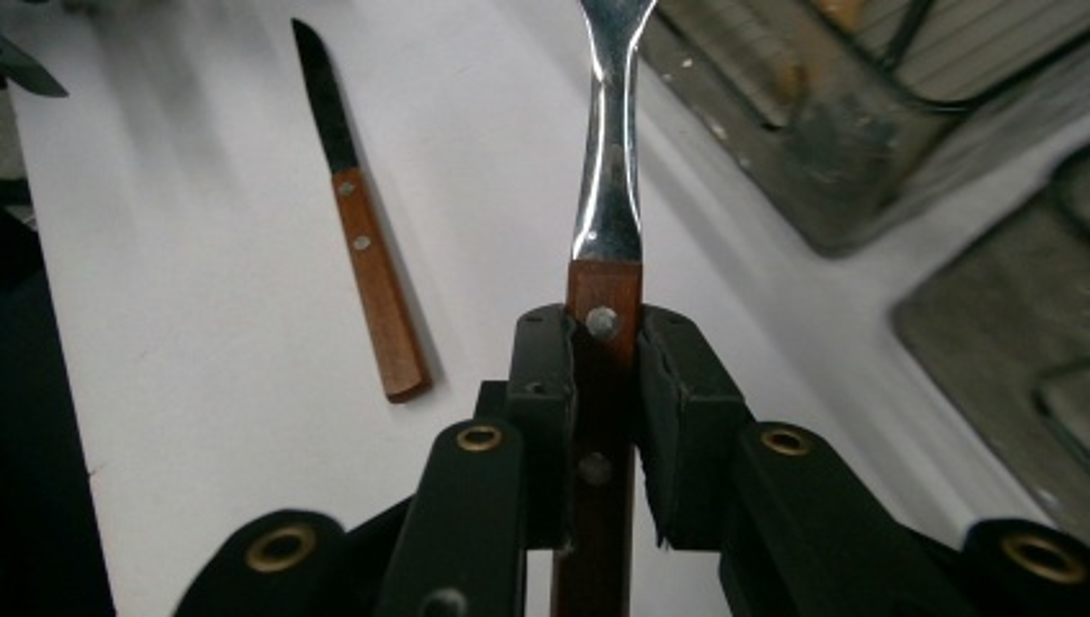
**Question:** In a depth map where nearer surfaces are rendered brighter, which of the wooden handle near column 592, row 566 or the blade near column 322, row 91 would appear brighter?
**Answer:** the wooden handle

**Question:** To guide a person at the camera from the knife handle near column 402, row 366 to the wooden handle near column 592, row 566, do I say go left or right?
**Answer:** right

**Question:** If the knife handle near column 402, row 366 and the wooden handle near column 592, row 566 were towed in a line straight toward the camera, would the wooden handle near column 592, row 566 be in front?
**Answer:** yes

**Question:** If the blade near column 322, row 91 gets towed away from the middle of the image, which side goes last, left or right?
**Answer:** right

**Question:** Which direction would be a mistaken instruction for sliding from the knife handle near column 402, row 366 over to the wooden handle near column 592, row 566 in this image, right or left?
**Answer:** left

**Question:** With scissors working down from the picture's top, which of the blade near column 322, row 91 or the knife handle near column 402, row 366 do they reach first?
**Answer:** the blade

